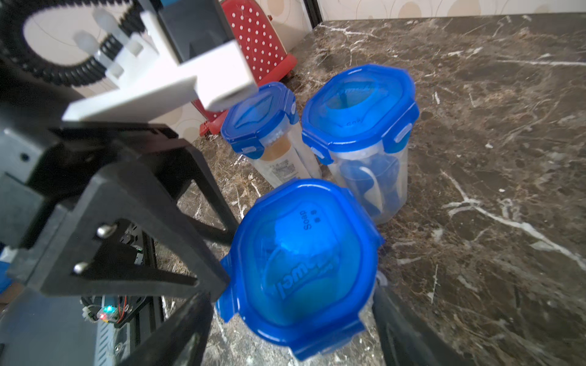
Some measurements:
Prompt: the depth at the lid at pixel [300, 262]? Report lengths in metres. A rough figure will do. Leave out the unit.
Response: 0.11

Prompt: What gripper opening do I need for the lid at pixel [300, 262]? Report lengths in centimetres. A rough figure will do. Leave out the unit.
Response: 8

